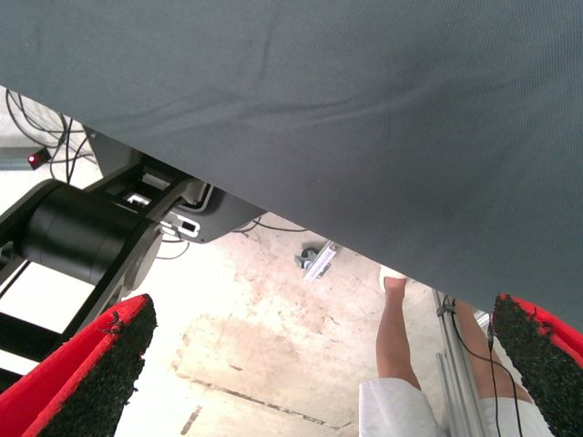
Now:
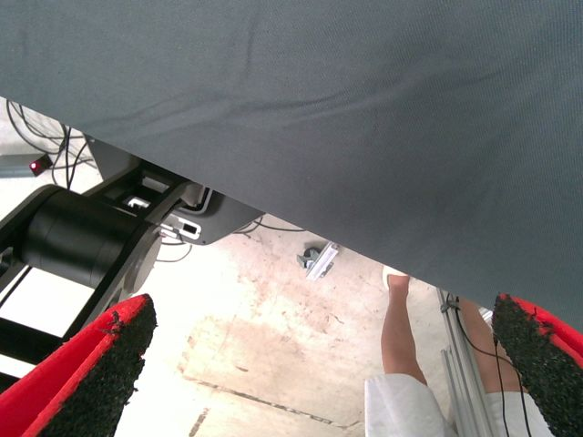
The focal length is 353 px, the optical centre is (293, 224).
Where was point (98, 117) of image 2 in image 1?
[110, 114]
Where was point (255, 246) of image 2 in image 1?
[253, 245]
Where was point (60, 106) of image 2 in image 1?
[72, 103]
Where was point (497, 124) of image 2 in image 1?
[510, 132]
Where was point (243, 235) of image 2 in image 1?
[241, 234]
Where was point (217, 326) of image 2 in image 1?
[212, 324]
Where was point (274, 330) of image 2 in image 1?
[269, 330]
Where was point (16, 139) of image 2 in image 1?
[15, 132]
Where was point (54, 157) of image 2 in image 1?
[52, 150]
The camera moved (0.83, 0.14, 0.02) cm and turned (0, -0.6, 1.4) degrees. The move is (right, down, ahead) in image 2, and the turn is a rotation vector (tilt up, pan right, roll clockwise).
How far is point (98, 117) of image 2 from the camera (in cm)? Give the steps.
In image 1: (110, 114)
Lens distortion: small
Corrected for the turn = (110, 114) rotated by (0, 0.6, -1.4) degrees = (112, 119)
Parallax in x = 112 - 98 = 14 px
Pixels from centre = 112 - 293 = -181 px
Depth = (focal length · move right - pixels from centre · move ahead) / parallax = (353 · 0.83 - (-181) · 0.02) / 14 = (292.99 - (-3.62)) / 14 = 296.61 / 14 = 21.2 cm
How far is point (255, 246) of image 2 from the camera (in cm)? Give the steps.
In image 1: (253, 245)
Lens distortion: small
Corrected for the turn = (253, 245) rotated by (0, 0.6, -1.4) degrees = (257, 246)
Parallax in x = 257 - 255 = 2 px, too small to triangulate
Depth ≈ 145.7 cm
